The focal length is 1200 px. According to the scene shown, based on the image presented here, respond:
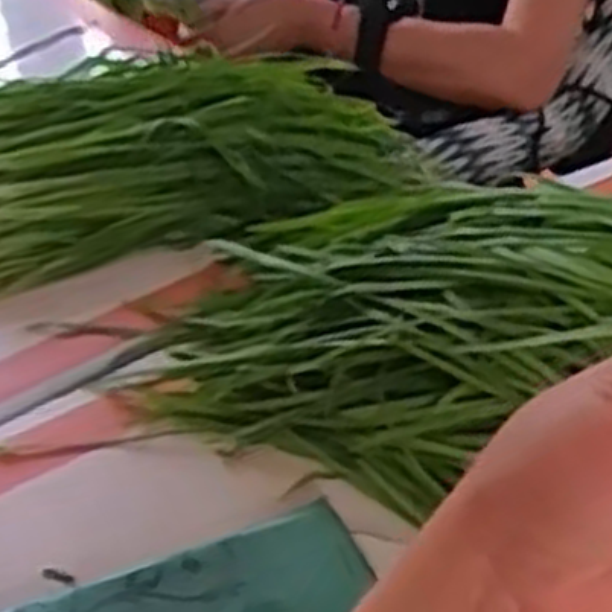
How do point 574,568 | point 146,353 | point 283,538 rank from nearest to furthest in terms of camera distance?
point 574,568
point 283,538
point 146,353

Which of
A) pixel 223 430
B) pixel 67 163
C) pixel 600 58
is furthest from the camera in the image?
pixel 600 58

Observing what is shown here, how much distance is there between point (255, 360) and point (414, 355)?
92mm

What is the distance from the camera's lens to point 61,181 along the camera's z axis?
733 mm

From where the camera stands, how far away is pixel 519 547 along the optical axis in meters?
0.237

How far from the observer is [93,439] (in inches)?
24.04

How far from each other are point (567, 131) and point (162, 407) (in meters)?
0.624

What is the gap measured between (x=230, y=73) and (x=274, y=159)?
80 millimetres

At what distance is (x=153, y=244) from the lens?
2.463ft

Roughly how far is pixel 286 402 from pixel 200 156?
0.753 ft

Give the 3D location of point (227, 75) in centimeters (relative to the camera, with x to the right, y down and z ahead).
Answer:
(-5.0, -15.1, 81.3)

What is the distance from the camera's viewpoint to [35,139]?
0.757 meters

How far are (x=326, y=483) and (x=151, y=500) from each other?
3.32 inches

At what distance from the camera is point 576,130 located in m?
1.128

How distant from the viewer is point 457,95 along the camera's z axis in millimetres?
1074

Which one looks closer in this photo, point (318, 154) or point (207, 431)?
point (207, 431)

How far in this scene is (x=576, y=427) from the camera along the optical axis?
219 mm

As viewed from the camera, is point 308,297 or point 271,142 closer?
point 308,297

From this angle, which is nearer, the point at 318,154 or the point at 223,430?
the point at 223,430

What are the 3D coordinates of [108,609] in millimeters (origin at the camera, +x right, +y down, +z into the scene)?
(-82, 127, 503)

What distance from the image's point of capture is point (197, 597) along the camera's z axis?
505 millimetres

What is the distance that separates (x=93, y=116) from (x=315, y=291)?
238mm

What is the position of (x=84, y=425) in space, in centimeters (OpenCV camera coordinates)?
(-11.1, 6.1, 61.5)
